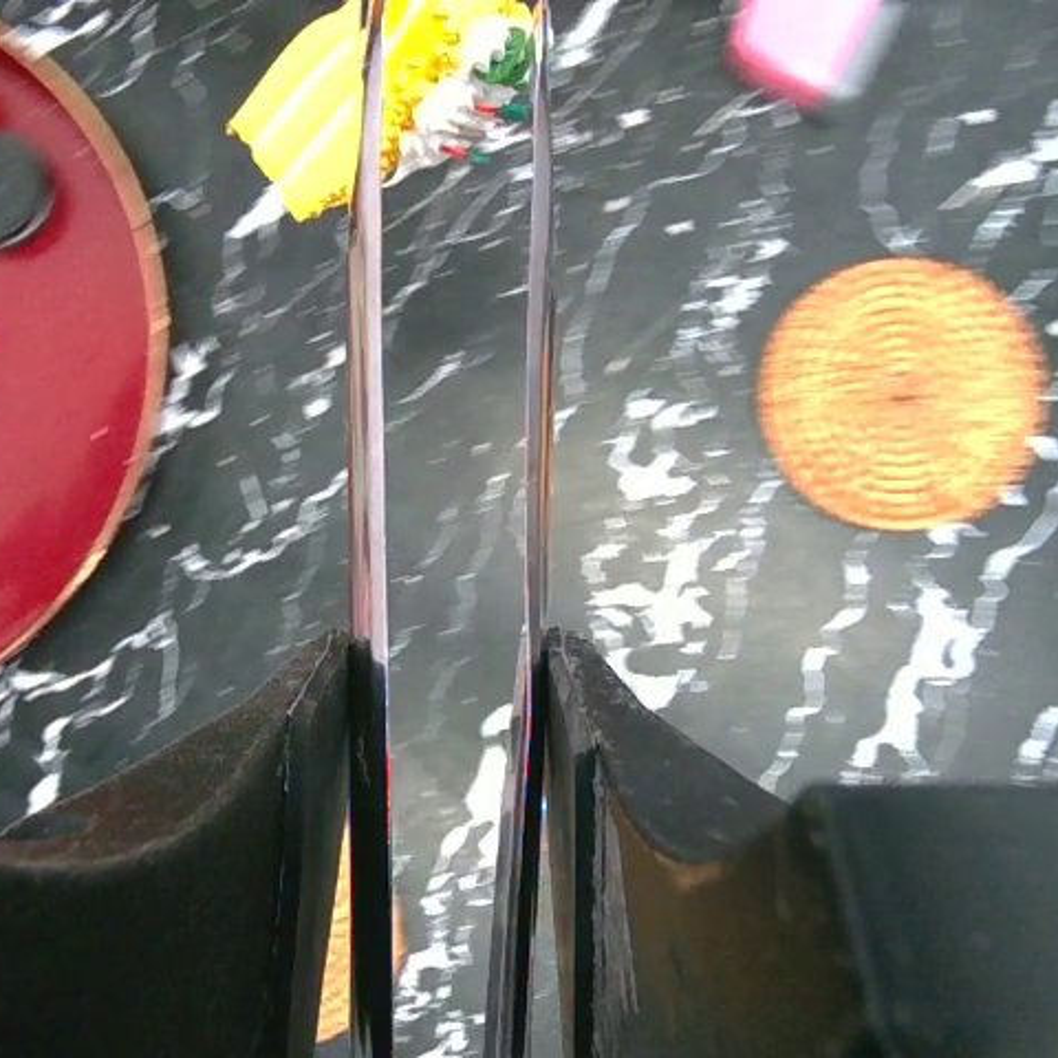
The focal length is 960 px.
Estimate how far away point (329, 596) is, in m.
0.39
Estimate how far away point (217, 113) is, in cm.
39.3
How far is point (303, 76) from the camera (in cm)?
20.8
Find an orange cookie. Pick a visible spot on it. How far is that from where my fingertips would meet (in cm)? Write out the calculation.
Where the fingertips would meet: at (447, 652), depth ≈ 14.9 cm
Orange cookie: at (902, 413), depth ≈ 36.9 cm
Ahead = object depth - fingertip depth = 36.9 - 14.9 = 22.0 cm
Right of the fingertips ≈ 16.4 cm
Down from the fingertips ≈ -6.6 cm
Straight-line distance = √(ahead² + right² + down²) = √(22.0² + 16.4² + (-6.6)²) = 28.2 cm
